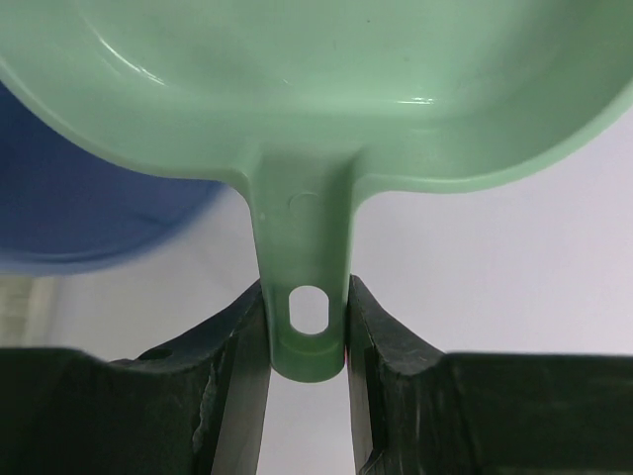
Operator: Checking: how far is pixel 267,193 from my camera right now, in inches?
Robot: 3.9in.
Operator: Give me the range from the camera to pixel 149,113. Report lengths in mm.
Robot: 104mm.
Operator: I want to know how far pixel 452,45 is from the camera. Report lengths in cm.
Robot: 10.0cm.
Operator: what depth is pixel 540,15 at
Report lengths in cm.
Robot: 9.6cm.
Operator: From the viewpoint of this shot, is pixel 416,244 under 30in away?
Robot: Yes.
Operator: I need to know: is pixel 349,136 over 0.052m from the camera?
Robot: Yes.
